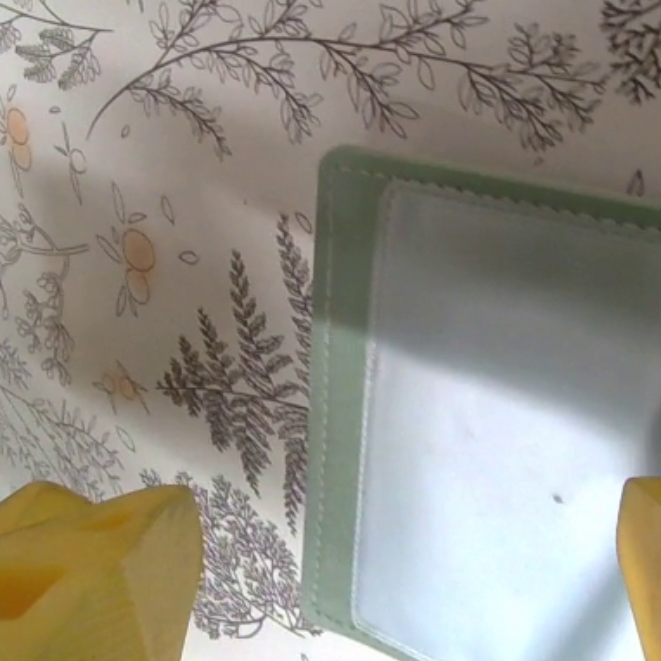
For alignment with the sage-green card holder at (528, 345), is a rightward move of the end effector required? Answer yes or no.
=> Yes.
